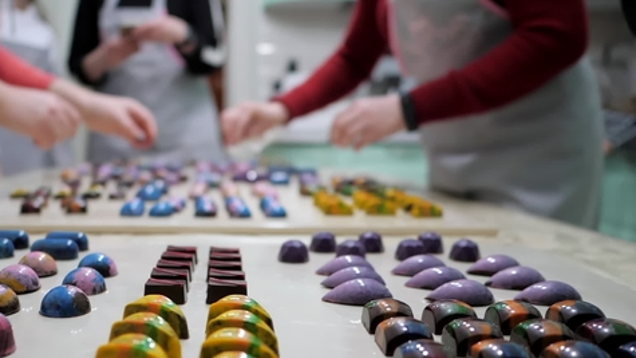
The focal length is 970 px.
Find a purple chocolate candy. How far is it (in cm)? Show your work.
Position in the image: (358, 292)
Endpoints: (323, 296), (388, 290)
Size in the image = √((388 − 323)² + (296 − 290)²) = 65 px
Actual size ≈ 3.4 cm
Distance = focal length × actual size ÷ size in the image = 970 × 3.4 ÷ 65 = 50.7 cm
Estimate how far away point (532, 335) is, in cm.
40.2
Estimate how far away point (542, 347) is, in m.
0.399
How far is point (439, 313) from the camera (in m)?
0.437
